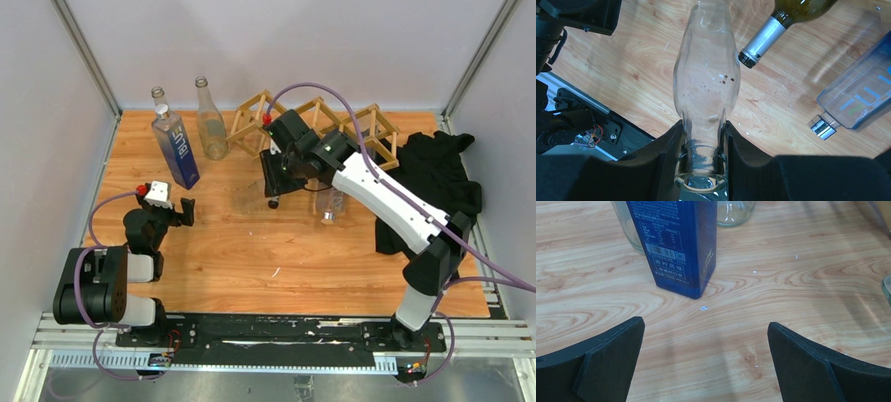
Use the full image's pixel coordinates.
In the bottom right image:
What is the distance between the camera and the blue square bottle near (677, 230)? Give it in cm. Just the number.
17.0

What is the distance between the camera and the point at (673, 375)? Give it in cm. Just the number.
20.9

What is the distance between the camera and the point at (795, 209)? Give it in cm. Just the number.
34.3

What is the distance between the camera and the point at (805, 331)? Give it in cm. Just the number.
23.5

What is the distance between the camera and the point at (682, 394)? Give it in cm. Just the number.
20.0

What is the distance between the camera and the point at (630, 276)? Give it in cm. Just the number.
27.1

